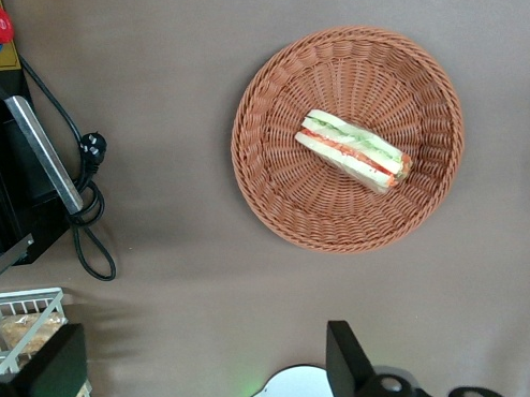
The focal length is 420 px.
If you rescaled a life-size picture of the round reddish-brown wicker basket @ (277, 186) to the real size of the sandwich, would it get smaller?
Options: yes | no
yes
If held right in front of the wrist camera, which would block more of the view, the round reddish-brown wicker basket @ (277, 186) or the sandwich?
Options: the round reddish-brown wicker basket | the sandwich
the round reddish-brown wicker basket
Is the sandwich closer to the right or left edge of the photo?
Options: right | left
right
